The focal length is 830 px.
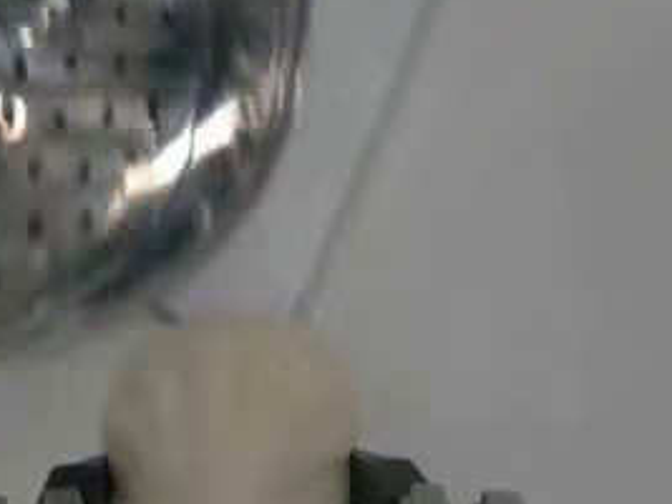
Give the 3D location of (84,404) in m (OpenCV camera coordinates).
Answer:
(-0.160, 0.097, 0.506)

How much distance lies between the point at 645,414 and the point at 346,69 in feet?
1.163

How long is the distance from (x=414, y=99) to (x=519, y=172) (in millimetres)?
146

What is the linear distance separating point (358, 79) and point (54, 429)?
1.208ft

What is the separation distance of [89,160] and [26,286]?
0.062m

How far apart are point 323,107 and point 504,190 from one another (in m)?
0.153

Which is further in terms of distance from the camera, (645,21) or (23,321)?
(645,21)

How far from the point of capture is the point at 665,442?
43.7 cm

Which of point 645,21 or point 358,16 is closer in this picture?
point 645,21

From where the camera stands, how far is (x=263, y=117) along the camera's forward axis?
0.348 meters

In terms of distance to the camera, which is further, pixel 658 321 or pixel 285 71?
pixel 658 321

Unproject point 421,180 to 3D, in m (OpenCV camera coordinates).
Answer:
(0.063, -0.055, 0.668)

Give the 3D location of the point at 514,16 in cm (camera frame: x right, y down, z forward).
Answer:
(14.0, -18.9, 71.0)

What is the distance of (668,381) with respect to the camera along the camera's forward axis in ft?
1.495

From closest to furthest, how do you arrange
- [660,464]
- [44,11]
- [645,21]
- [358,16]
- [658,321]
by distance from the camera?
[44,11]
[660,464]
[658,321]
[645,21]
[358,16]

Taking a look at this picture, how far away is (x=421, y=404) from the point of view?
538 millimetres

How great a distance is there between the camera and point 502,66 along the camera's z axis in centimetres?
68.3

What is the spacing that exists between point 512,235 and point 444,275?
2.07 inches

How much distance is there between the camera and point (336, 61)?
0.671 metres

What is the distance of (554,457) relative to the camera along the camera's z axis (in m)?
0.467

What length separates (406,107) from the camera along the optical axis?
71.5 centimetres

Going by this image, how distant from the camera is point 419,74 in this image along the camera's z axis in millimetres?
727

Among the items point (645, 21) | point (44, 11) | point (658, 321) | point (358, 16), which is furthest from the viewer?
point (358, 16)
